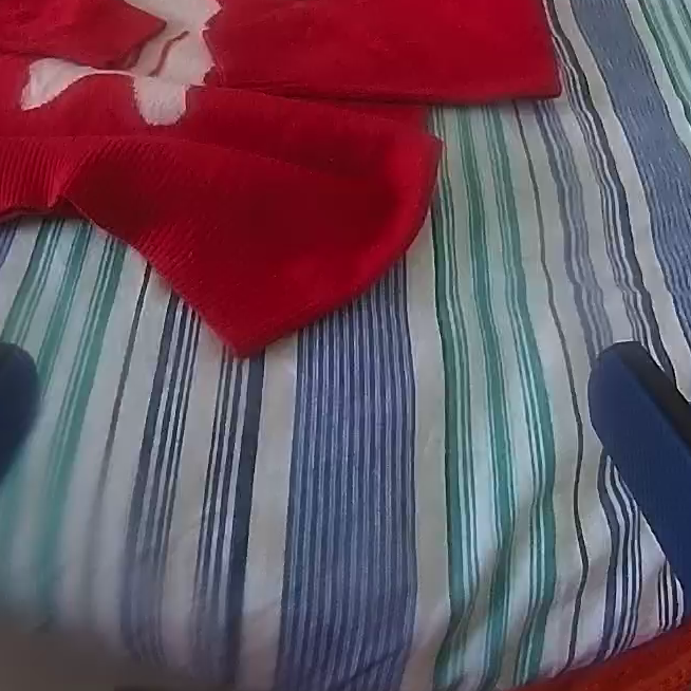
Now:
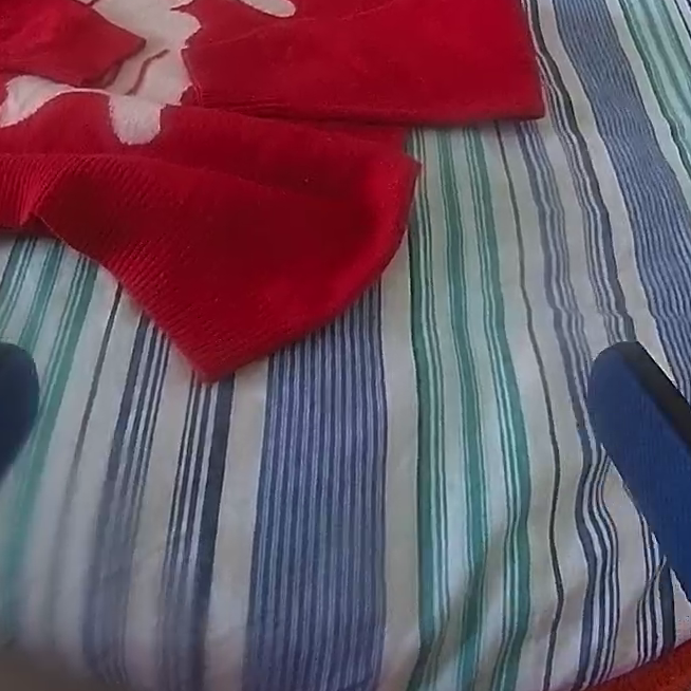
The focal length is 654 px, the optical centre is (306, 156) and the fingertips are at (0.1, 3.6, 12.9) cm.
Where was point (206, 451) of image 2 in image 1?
[239, 427]
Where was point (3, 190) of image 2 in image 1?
[29, 173]
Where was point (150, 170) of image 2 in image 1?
[177, 151]
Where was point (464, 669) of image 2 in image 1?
[492, 638]
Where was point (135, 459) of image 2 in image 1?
[169, 437]
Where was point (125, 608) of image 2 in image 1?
[160, 585]
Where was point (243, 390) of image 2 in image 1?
[274, 366]
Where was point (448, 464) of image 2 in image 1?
[475, 436]
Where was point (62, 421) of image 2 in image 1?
[95, 402]
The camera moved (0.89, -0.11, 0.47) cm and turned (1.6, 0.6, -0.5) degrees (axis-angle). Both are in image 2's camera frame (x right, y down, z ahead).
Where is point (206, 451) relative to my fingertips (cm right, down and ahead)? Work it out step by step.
Same point in image 1: (239, 427)
Lens distortion: too large to triangulate
Depth: about 23.7 cm
Right of the camera: about -4.0 cm
Down from the camera: about 11.6 cm
Offset = (right, down, depth) - fingertips = (-4.0, 11.6, 23.7) - (0.1, 3.6, 12.9) = (-4.1, 8.0, 10.8) cm
Between the fingers? no
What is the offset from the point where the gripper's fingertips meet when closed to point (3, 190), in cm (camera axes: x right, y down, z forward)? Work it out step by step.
Same point in image 1: (29, 173)
Lens distortion: too large to triangulate
Depth: about 30.4 cm
Right of the camera: about -15.3 cm
Down from the camera: about 1.7 cm
Offset = (right, down, depth) - fingertips = (-15.3, 1.7, 30.4) - (0.1, 3.6, 12.9) = (-15.4, -1.9, 17.5) cm
Between the fingers? no
